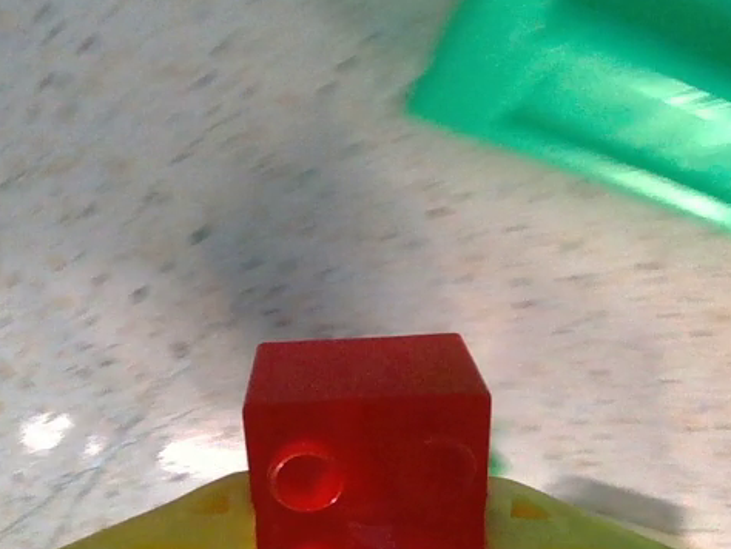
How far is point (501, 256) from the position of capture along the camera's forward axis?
0.479ft

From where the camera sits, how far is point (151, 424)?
0.458ft

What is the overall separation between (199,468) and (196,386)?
0.069ft

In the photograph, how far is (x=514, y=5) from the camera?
3.45 inches

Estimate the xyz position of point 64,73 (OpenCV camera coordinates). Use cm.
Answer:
(-6.2, -4.1, 12.3)

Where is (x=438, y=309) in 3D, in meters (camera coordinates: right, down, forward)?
(0.018, 0.009, 0.146)

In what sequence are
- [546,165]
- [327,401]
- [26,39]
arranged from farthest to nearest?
[546,165] > [26,39] > [327,401]

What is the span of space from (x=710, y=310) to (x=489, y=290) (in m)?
0.062

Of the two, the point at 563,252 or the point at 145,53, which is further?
the point at 563,252

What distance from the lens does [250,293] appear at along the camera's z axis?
13.8 centimetres

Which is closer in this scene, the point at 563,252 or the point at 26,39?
the point at 26,39

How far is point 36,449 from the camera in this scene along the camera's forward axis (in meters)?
0.136

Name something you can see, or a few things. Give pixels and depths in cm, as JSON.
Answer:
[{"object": "red brick", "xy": [366, 488], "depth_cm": 7.3}]

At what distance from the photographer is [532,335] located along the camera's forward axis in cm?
15.1

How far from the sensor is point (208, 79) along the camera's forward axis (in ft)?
0.419

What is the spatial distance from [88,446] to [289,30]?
0.343 ft

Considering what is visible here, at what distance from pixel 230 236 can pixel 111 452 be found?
59 millimetres

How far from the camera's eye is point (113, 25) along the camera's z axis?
12.3 cm
